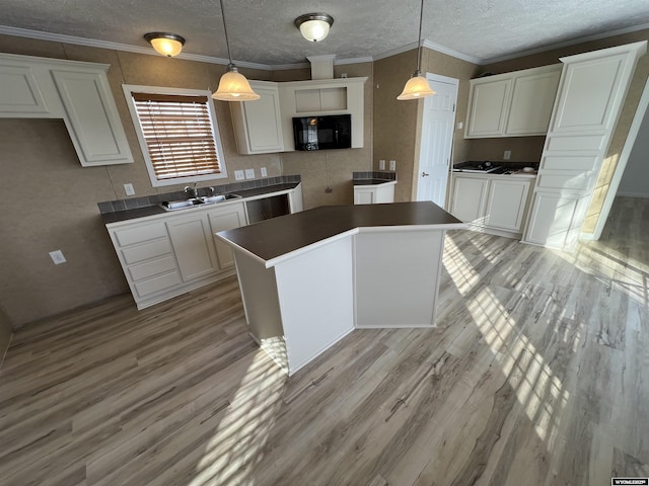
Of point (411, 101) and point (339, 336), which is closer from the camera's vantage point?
point (339, 336)

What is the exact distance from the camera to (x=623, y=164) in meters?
3.12

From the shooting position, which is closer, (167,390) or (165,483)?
(165,483)

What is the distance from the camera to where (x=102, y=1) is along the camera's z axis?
1.79m

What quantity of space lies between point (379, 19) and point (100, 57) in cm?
260

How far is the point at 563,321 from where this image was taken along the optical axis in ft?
7.04

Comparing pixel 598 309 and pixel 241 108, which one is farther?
pixel 241 108

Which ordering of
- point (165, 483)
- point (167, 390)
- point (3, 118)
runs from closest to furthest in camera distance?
1. point (165, 483)
2. point (167, 390)
3. point (3, 118)

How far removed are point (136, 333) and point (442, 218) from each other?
270 cm

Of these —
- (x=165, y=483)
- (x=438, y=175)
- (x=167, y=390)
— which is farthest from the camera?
(x=438, y=175)

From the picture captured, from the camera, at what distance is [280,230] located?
185 centimetres

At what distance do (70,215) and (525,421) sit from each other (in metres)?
3.89

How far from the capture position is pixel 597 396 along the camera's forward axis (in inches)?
60.7

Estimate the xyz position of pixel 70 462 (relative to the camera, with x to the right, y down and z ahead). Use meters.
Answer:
(-1.33, 1.15, 1.38)

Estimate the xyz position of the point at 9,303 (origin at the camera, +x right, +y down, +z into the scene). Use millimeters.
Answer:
(-2854, 547, 2391)

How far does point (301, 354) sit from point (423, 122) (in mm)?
3086

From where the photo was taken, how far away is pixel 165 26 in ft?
7.36

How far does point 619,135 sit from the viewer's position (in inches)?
120

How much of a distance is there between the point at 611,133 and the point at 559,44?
1.37 m

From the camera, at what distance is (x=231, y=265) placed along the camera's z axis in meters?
3.21

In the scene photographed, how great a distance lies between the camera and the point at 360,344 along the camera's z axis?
80.0 inches

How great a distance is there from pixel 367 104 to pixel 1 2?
328 cm

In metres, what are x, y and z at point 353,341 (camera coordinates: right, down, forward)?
(0.23, 0.77, 2.06)
